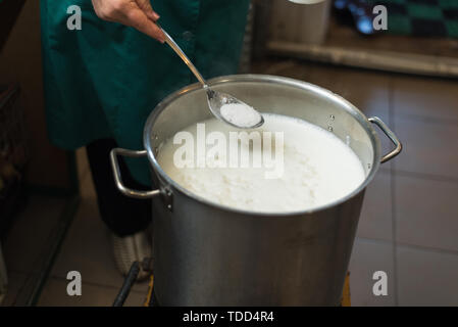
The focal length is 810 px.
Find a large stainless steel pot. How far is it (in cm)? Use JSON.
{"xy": [254, 238], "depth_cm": 117.8}
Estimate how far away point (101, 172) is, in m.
1.856
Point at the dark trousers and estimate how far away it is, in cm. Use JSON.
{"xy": [110, 195], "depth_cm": 187.7}
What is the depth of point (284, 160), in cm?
138.7
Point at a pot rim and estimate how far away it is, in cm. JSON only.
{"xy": [265, 80], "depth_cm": 142.0}
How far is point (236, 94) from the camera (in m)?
1.446
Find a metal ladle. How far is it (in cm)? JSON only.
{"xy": [213, 94], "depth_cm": 139.8}
